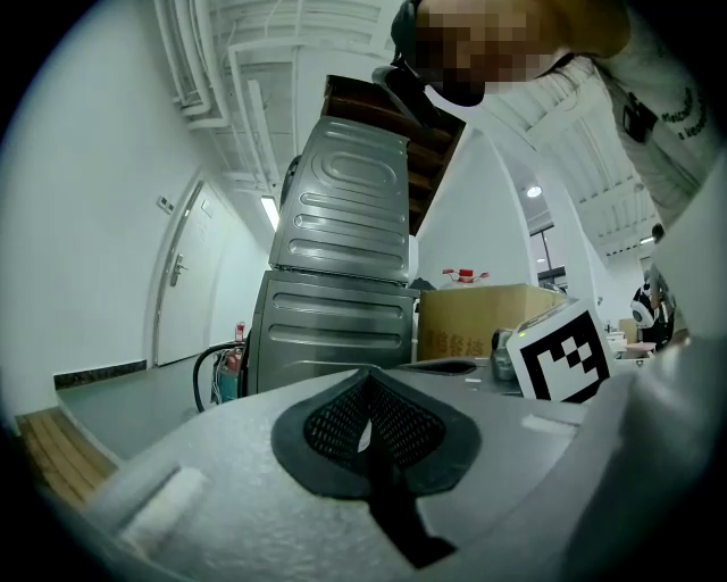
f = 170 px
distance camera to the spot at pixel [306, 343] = 46.2 centimeters
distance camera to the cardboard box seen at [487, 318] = 48.5 centimeters
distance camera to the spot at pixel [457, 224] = 142.1 centimeters
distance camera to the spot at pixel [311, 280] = 49.7 centimeters
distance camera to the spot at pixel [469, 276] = 68.7 centimeters
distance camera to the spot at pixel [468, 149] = 122.7 centimeters
